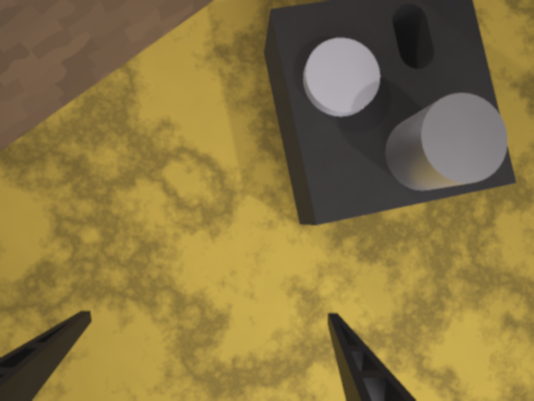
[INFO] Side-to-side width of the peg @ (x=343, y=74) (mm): 49mm
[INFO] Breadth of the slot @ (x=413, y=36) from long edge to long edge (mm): 25mm
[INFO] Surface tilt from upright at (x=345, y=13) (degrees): 90 deg
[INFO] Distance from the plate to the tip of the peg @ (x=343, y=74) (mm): 8mm
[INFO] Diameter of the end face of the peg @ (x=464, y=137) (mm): 49mm
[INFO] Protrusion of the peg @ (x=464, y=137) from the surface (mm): 43mm
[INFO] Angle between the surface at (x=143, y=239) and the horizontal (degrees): 0 deg
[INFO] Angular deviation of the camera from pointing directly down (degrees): 6 deg
